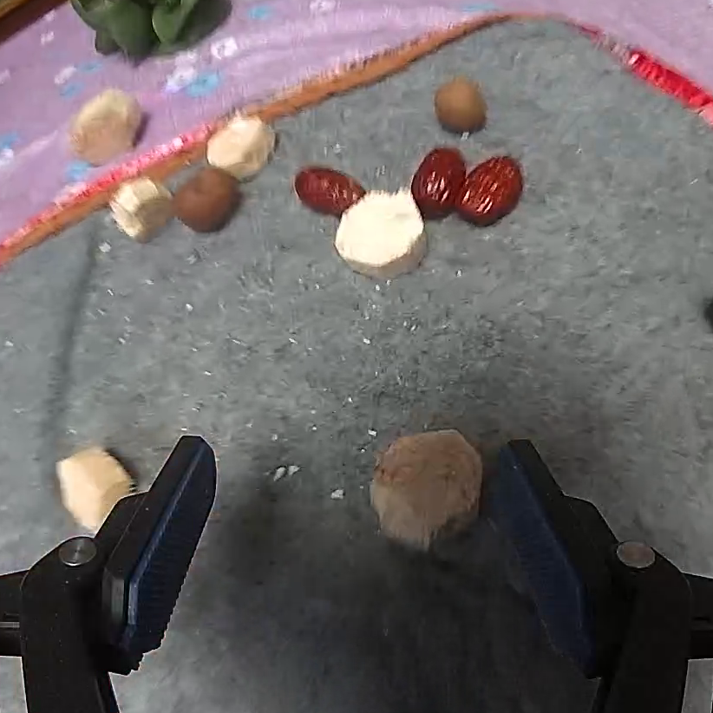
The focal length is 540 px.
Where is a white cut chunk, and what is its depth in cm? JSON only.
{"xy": [382, 233], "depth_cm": 17.3}
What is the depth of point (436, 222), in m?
0.191
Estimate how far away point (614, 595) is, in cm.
6.5
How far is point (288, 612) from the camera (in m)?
0.128
